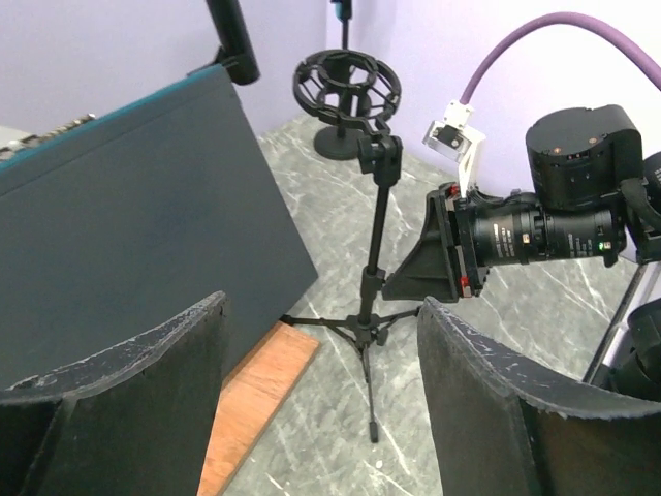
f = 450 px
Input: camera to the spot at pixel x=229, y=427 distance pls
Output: ~18.9 in
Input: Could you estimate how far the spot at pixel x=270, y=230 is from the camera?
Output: ~21.3 in
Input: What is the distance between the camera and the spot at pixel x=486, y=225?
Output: ~14.5 in
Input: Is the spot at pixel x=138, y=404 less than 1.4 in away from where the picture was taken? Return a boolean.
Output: false
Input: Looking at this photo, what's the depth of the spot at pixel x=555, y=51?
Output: ~25.4 in
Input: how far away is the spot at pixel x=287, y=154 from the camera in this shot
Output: ~34.2 in
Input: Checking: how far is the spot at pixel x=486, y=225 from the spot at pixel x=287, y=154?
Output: ~22.3 in
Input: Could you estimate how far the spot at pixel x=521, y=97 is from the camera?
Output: ~28.2 in
